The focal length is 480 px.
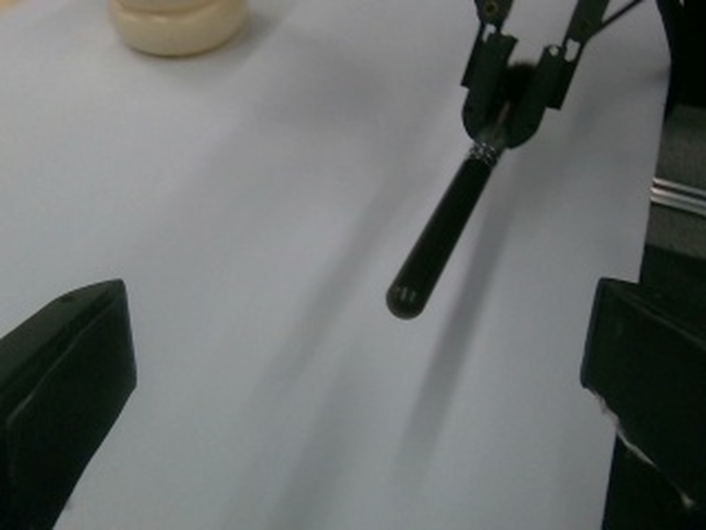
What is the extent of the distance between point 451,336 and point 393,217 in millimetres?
73

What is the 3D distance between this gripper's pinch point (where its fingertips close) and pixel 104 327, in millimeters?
55

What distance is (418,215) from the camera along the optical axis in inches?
10.17

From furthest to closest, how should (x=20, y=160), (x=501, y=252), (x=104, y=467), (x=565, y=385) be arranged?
(x=20, y=160), (x=501, y=252), (x=565, y=385), (x=104, y=467)

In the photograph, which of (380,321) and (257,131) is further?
(257,131)

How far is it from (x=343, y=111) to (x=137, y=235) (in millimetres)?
151

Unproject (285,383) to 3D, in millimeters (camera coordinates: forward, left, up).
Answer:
(197, 28, -49)

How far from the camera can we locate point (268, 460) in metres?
0.178

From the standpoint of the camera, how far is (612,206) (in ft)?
0.881

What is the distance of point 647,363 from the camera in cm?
8.2

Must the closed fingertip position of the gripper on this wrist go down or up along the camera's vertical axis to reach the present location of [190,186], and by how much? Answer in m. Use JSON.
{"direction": "up", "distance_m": 0.052}

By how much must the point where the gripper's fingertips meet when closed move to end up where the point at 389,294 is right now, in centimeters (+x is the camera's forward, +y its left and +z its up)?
(3.4, -1.2, -0.1)

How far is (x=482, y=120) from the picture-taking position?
197 millimetres

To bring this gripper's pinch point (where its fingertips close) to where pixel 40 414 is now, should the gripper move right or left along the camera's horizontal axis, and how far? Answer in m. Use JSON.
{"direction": "left", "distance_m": 0.040}

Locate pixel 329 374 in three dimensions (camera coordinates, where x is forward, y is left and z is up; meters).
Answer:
(0.201, 0.010, -0.046)

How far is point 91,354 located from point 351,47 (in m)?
0.337

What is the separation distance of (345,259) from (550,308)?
3.82 inches

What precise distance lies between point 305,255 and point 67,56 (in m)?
0.259

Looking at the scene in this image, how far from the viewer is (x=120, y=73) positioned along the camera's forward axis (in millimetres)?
325

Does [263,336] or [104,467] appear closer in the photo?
[104,467]

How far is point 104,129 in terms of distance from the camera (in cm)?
28.7

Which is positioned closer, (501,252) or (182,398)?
(182,398)

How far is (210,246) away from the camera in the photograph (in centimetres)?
23.7

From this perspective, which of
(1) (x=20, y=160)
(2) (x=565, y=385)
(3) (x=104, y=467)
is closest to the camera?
(3) (x=104, y=467)

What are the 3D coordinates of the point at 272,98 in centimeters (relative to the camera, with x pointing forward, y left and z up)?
(31.5, 5.4, 11.1)

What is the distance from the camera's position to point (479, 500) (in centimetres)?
17.6

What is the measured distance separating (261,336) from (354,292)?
4.8 cm
